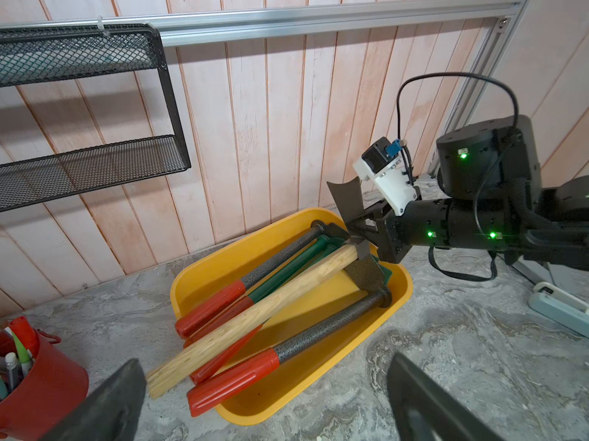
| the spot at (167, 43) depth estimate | 30 centimeters |
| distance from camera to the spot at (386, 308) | 43 centimeters |
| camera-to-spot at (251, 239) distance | 46 centimeters |
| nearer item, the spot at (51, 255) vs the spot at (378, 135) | The spot at (51, 255) |
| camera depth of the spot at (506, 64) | 63 centimeters |
